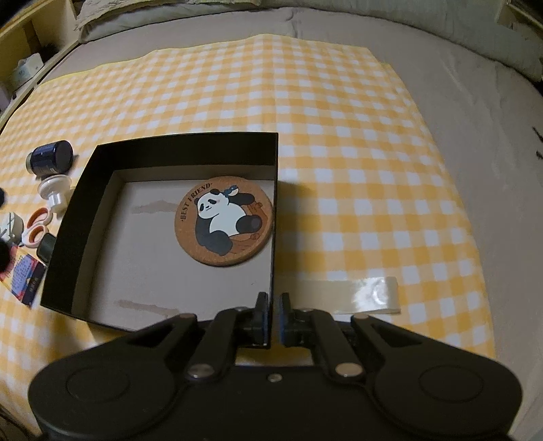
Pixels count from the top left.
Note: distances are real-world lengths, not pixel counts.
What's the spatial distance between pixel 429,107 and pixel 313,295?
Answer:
approximately 391 mm
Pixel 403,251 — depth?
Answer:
approximately 224 mm
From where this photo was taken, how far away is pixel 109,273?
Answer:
approximately 208 mm
